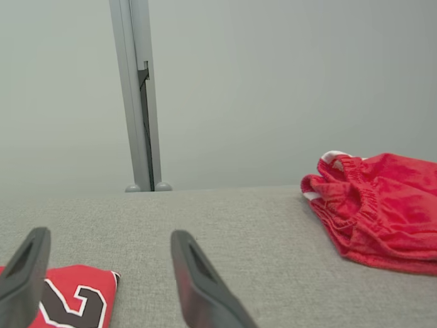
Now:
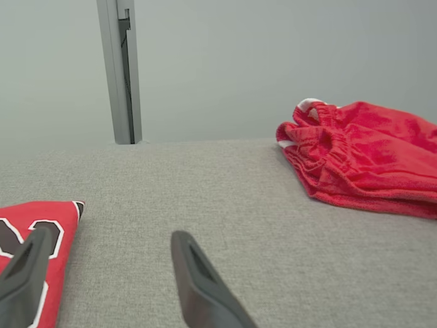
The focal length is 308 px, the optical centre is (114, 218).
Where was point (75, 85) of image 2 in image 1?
[95, 131]
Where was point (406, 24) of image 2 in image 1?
[424, 66]
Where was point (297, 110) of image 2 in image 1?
[321, 162]
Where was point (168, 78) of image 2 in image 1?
[186, 123]
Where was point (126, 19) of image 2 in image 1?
[145, 70]
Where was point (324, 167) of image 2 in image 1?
[355, 227]
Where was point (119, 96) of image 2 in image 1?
[138, 140]
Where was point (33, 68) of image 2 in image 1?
[56, 116]
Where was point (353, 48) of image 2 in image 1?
[371, 91]
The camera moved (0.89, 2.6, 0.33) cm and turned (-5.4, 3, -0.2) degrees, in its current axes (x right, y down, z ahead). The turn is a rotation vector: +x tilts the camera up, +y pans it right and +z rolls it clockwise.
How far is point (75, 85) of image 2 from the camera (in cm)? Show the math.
In image 1: (95, 131)
Lens distortion: small
Without the rotation = (95, 131) rotated by (5.4, -3, 0.2) degrees = (78, 98)
Shift in y = 98 − 85 = 13 px
Pixels from centre = 98 − 218 = -120 px
Depth = (focal length × move down − pixels from centre × move ahead) ÷ shift = (308 × 2.6 − (-120) × 0.33) ÷ 13 = (800.8 − (-39.6)) ÷ 13 = 840.4 ÷ 13 = 64.6 cm
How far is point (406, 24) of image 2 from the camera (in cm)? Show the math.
In image 1: (424, 66)
Lens distortion: too large to triangulate
Depth by eye ≈ 50.2 cm
